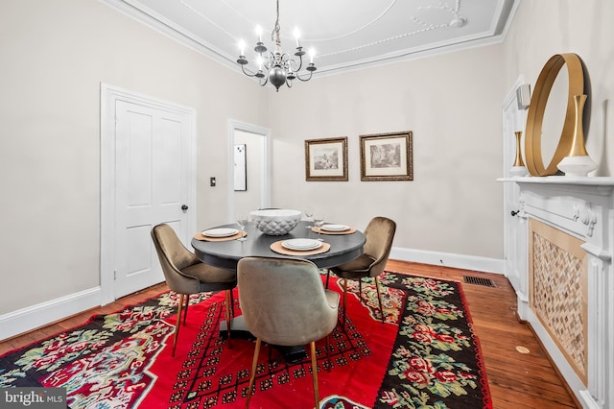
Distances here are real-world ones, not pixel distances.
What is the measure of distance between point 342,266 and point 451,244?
2.36 meters

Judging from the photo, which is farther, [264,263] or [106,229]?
[106,229]

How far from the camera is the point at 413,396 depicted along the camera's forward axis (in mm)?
1507

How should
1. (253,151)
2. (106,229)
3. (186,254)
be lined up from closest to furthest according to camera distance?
1. (186,254)
2. (106,229)
3. (253,151)

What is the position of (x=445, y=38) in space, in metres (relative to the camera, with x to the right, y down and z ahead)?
(1.80, -2.15, 3.60)

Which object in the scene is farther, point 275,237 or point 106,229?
point 106,229

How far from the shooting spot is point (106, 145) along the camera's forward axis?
271 cm

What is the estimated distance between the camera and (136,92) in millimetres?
2963

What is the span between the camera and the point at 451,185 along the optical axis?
12.3 feet

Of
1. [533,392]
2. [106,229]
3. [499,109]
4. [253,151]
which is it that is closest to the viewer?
[533,392]

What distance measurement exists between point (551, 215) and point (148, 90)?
381 cm

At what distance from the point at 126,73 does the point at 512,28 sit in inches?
162

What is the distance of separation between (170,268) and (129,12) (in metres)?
2.80

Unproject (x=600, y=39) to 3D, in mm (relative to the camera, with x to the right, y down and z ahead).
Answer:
(1434, -805, 1356)

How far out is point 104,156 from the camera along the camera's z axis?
2.69m

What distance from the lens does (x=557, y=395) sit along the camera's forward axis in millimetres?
1529

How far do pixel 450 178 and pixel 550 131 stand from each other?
5.76ft

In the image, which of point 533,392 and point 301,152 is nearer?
point 533,392

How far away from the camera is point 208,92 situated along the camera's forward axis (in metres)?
3.83

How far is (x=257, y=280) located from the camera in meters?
1.29

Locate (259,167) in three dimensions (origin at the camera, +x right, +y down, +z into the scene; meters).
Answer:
(-1.00, -0.78, 5.83)

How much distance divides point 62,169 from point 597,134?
3734 mm

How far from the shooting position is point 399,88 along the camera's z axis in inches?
159
